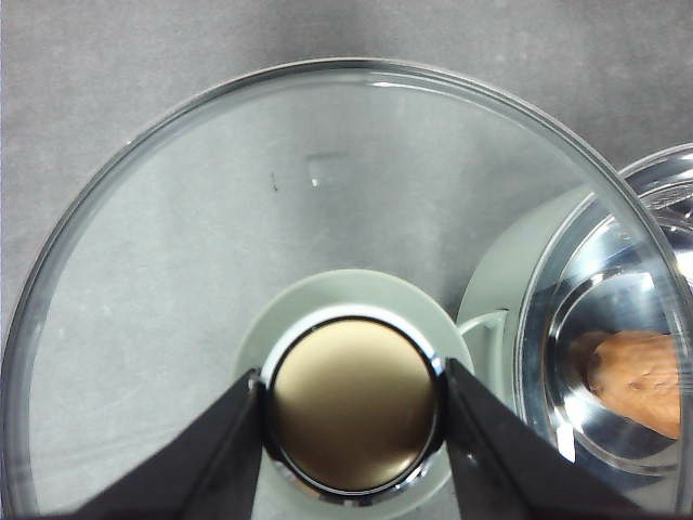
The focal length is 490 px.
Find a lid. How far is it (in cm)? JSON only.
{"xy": [299, 170], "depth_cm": 39.0}
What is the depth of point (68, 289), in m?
0.373
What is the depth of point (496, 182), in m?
0.391
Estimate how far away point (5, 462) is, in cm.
15.4
